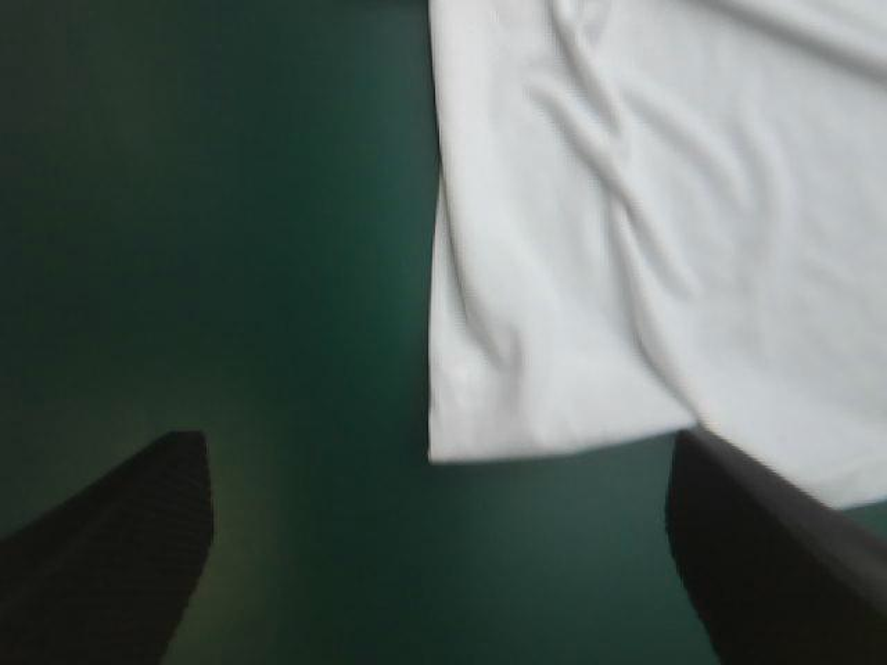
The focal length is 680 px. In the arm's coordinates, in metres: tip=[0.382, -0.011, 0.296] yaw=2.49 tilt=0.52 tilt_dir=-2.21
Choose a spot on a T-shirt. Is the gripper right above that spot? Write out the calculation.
T-shirt: at (660, 236)
Where the gripper would land: (447, 432)
Error right in the image ≈ 0.107 m
Error up in the image ≈ 0.093 m
Image right, in the arm's axes = (cos(yaw), sin(yaw)) = (cos(2.49), sin(2.49)) = (-0.795, 0.606)
Image up, in the arm's axes = (-sin(yaw), cos(yaw)) = (-0.606, -0.795)
Move = error right × image right + error up × image up = 0.107 × (-0.795, 0.606) + 0.093 × (-0.606, -0.795) = (-0.141, -0.009) m
New position = tip + move = (0.382, -0.011) + (-0.141, -0.009) = (0.241, -0.020) m
Distance to move = √((-0.141)² + (-0.009)²) = 0.141 m
Lined up (within 0.02 m)? 0.141 ≥ 0.02, so no
